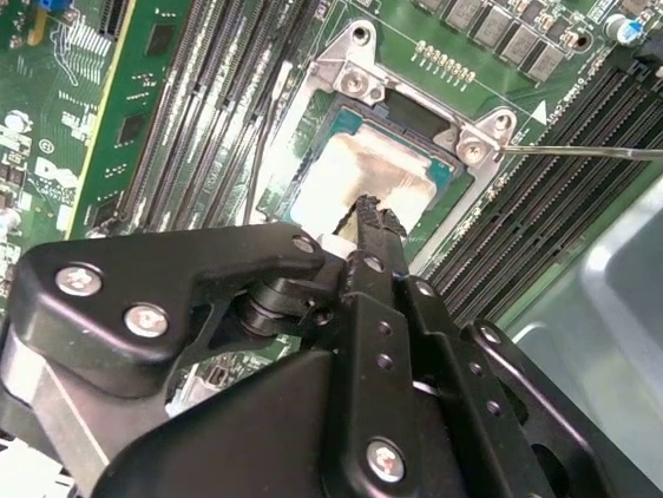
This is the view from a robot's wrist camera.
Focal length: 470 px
1. how far is point (119, 408) from point (227, 450) in real life
(Unit: inches)
0.7 inches or so.
2. Guess how far point (188, 126) is from the lens. (Unit: inches)
Close to 6.4 inches.
3. Does point (100, 392) fall at a range of less than 3 inches from the camera? Reply YES or NO.
YES.
4. Does point (380, 269) fall at a range of less than 3 inches from the camera? Reply YES or NO.
NO.
5. What distance is there between point (380, 269) and point (100, 392)? (Unit: inches)
That's roughly 3.2 inches.
6. What depth would a depth sensor at the camera report for point (227, 450)? (Unit: inches)
Somewhere near 2.3 inches.
